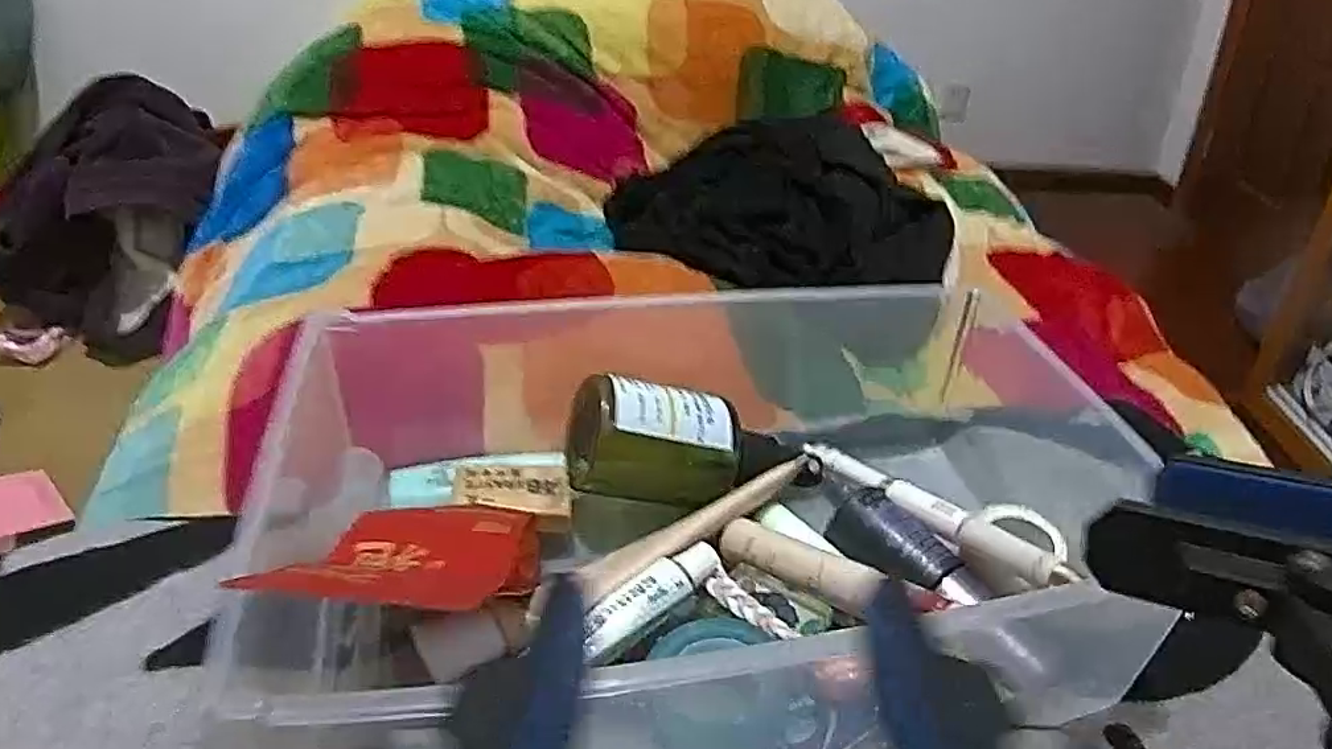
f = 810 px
What should the robot do to move the green bottle at column 646, row 440 to where the red envelope at column 434, row 560 is? Give the distances along the camera's left/right, up/down and forward/back.
a: 5 cm to the left, 3 cm down, 6 cm back
b: 5 cm to the left, 3 cm up, 6 cm back
c: 5 cm to the right, 3 cm down, 6 cm back
d: 5 cm to the right, 3 cm up, 6 cm back
a

Is the green bottle less wide than 8 cm?
a: No
b: Yes
b

